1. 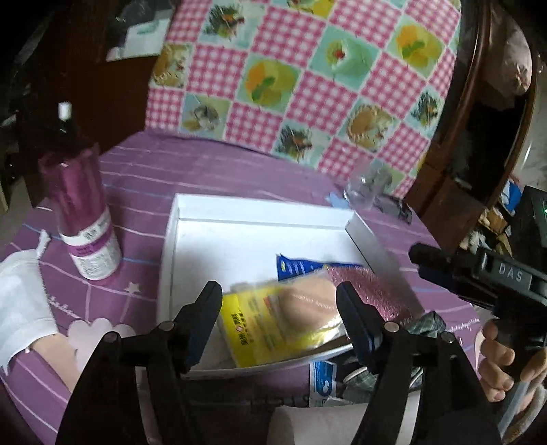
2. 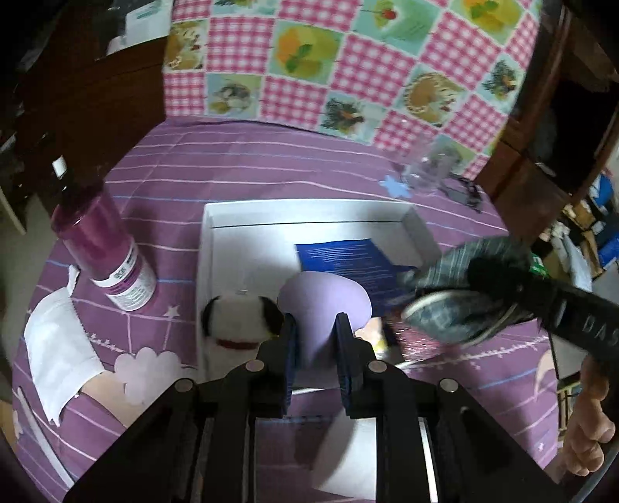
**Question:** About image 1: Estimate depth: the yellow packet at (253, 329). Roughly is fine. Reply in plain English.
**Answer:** The camera is separated from the yellow packet at (253, 329) by 15 cm.

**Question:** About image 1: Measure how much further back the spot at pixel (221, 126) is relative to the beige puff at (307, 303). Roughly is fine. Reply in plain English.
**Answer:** From the camera, the spot at pixel (221, 126) is more distant than the beige puff at (307, 303) by 28 cm.

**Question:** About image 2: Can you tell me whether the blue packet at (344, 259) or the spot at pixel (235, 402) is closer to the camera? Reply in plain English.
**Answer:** The blue packet at (344, 259) and the spot at pixel (235, 402) differ in depth, and the closer of them is the spot at pixel (235, 402).

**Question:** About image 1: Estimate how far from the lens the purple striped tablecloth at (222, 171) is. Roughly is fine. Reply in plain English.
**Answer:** The camera depth at the purple striped tablecloth at (222, 171) is 39 cm.

